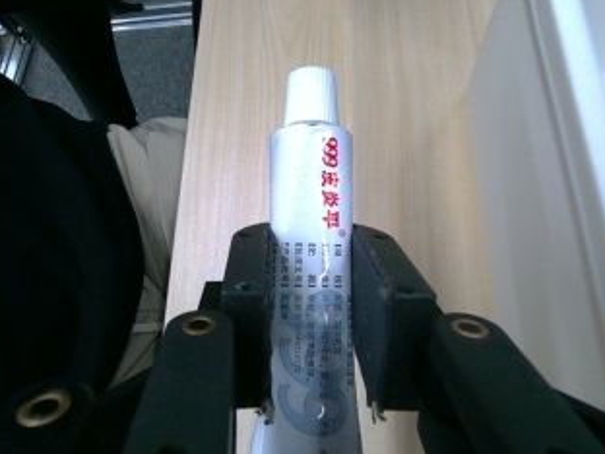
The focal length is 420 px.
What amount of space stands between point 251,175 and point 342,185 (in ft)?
0.559

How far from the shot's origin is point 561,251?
5.89 inches

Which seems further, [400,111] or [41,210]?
[41,210]

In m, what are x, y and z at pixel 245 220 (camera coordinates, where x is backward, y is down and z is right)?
(-0.252, -0.004, -0.035)

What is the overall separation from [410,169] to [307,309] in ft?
0.619

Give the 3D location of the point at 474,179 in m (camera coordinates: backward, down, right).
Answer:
(-0.251, -0.027, 0.098)

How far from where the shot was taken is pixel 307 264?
0.296 feet

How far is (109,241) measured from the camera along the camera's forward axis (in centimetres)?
31.6

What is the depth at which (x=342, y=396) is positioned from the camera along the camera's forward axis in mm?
81

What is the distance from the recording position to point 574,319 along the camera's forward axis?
14.1 centimetres

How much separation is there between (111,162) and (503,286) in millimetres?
318

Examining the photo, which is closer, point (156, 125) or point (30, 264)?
point (30, 264)

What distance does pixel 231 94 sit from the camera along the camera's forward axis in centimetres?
28.5

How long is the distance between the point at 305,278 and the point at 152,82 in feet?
3.811

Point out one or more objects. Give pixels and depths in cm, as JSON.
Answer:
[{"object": "white tube", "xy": [315, 218], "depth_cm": 9.4}]

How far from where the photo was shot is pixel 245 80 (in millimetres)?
288

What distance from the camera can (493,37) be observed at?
0.212 meters

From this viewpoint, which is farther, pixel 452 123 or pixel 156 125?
pixel 156 125
